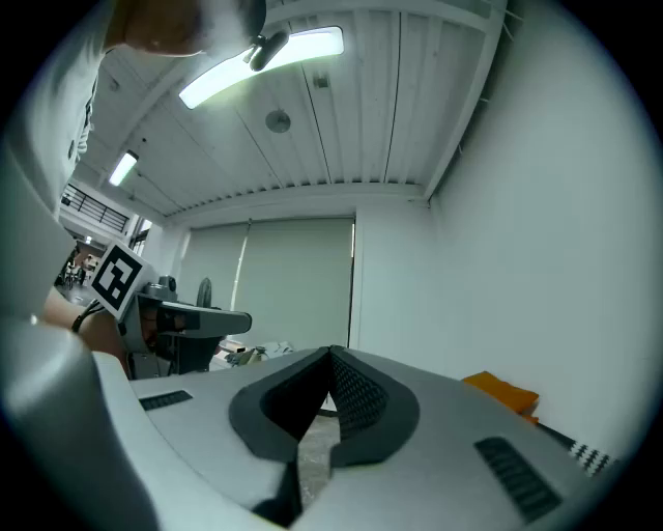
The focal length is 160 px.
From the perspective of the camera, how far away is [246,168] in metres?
1.856

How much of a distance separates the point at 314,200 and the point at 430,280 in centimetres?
187.6

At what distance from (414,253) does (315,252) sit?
133.1cm

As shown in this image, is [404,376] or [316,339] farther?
[316,339]

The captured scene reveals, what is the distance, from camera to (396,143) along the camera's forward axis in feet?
4.628

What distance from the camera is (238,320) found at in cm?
15.3

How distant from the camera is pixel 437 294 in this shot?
1603 mm

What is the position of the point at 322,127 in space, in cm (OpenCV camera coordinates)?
(-8.2, -147.9, 130.4)

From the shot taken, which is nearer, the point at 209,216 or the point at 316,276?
the point at 316,276

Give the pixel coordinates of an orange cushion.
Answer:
(501,392)

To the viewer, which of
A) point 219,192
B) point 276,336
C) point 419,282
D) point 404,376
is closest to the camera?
point 404,376

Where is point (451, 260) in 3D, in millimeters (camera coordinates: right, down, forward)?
(1382, -89, 1531)

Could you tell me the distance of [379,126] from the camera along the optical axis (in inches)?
48.69

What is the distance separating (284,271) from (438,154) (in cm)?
245.8

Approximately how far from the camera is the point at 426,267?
1717 millimetres

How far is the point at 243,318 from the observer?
0.157 metres

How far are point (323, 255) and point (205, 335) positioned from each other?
207.6cm

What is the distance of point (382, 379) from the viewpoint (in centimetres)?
6.5
